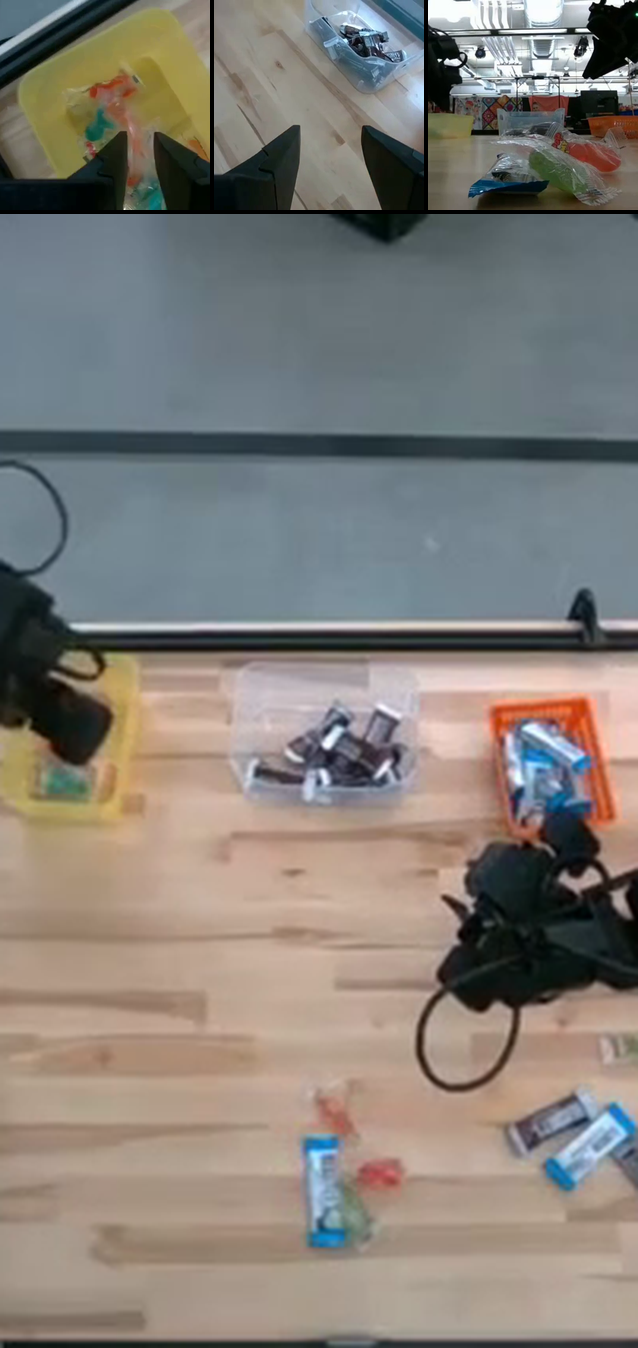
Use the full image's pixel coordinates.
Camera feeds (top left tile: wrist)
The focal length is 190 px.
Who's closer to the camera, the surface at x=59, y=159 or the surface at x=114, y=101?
the surface at x=59, y=159

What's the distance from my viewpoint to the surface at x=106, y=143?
17 centimeters

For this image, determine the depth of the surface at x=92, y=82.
19 centimeters

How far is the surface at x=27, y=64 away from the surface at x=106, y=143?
11 centimeters

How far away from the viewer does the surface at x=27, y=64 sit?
20 centimeters

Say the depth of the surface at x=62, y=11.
21 centimeters

